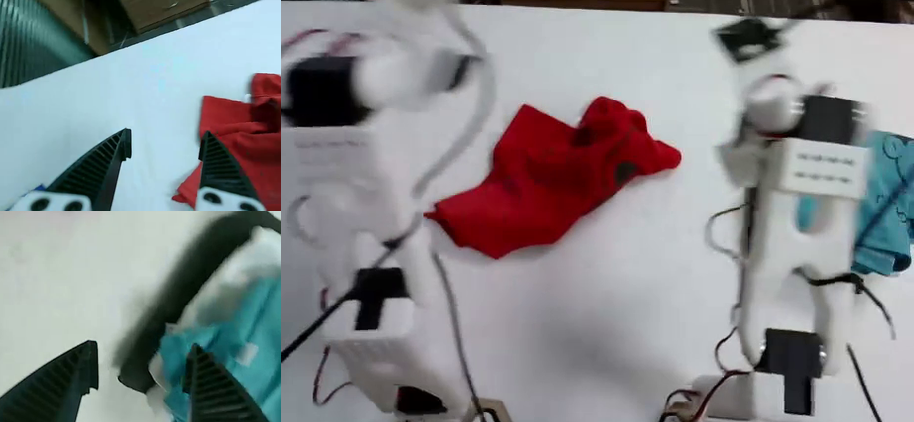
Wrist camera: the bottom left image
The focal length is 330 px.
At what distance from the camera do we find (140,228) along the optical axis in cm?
25.6

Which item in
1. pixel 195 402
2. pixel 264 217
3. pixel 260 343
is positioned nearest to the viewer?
pixel 195 402

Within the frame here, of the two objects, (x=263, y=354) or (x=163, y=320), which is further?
(x=163, y=320)

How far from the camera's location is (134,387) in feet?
0.86

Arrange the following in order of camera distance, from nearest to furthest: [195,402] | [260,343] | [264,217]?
[195,402] → [260,343] → [264,217]

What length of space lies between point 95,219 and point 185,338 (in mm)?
111

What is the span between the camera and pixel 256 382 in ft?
0.72

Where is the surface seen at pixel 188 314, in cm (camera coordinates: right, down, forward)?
(3.5, -0.2, 24.3)

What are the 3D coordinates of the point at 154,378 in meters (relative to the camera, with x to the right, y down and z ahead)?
(0.010, 0.046, 0.249)

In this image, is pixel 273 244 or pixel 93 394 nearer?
pixel 273 244

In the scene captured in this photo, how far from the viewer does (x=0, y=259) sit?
23.8cm

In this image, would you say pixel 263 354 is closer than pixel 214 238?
Yes

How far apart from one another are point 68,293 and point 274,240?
0.492 ft

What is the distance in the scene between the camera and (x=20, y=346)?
25.2cm

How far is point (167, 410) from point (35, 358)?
0.11m

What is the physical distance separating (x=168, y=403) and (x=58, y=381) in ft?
0.43

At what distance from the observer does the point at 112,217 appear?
0.820ft

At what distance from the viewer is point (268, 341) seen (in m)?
0.22

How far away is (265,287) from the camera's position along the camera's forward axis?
22.2 cm

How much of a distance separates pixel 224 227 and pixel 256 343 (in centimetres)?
9.4

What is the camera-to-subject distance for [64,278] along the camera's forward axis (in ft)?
0.82

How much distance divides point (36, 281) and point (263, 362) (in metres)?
0.17

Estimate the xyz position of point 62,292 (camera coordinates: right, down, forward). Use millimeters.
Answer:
(-60, -19, 252)
